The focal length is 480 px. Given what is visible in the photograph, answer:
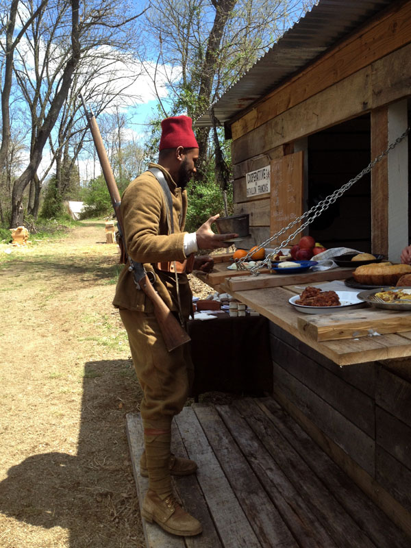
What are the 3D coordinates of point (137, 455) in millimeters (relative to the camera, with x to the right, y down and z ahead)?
(-542, 1445, 3842)

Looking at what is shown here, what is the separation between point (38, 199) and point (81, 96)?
29011 millimetres

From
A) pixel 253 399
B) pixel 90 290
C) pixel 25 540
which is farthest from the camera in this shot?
pixel 90 290

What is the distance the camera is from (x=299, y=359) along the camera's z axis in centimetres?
423

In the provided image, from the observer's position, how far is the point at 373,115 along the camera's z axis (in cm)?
320

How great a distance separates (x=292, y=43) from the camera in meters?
3.51

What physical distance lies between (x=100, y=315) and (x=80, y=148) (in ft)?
119

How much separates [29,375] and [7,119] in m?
19.5

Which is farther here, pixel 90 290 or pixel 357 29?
pixel 90 290

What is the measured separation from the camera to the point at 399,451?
2730 mm

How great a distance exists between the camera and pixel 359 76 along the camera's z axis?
3.29 meters

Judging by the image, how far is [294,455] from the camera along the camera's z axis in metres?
3.73

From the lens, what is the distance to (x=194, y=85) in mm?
14773

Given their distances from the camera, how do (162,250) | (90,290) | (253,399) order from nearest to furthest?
(162,250) → (253,399) → (90,290)

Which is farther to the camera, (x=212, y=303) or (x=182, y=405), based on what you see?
(x=212, y=303)

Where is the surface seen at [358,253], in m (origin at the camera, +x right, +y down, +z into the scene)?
(1.02, -0.13, 3.21)

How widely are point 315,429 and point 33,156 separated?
68.9 feet

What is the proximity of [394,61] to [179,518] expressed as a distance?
9.96 ft

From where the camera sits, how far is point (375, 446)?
300 centimetres

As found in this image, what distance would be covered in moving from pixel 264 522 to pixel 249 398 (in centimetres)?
200

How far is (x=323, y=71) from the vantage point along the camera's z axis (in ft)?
12.4

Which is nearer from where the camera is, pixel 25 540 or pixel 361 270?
pixel 361 270

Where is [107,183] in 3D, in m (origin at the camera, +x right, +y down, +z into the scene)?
(-0.63, -0.58, 3.11)
